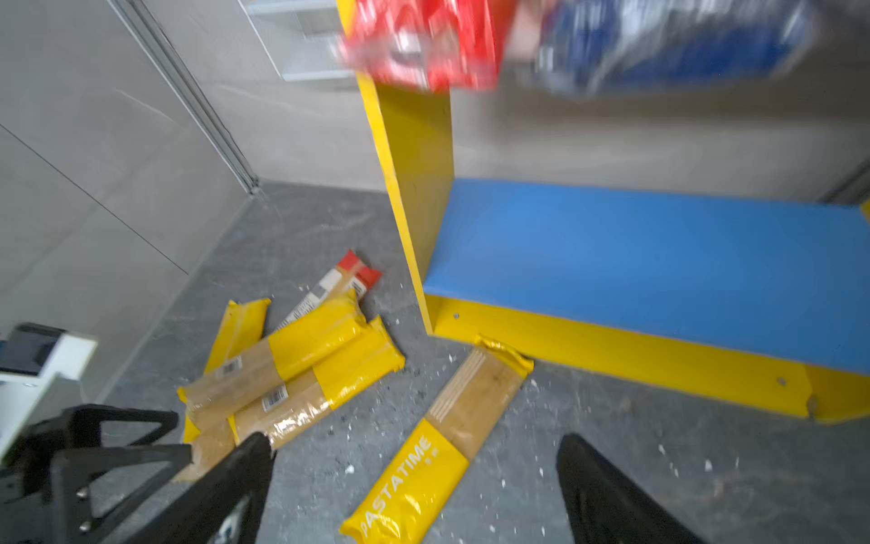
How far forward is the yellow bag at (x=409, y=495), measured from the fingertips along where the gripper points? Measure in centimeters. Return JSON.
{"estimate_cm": 15.5}
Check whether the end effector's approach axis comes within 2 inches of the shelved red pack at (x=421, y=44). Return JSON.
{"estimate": false}
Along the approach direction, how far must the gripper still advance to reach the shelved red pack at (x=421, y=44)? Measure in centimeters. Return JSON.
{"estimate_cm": 10.7}
